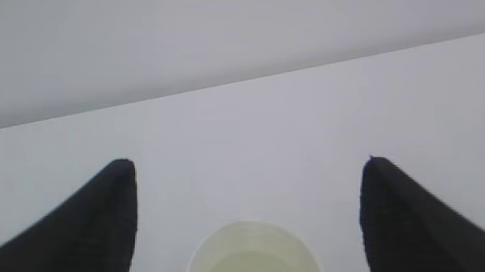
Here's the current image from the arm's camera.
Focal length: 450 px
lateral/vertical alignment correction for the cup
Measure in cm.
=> right by 0.6 centimetres, down by 12.5 centimetres
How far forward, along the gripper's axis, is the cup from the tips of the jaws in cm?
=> 10.4 centimetres
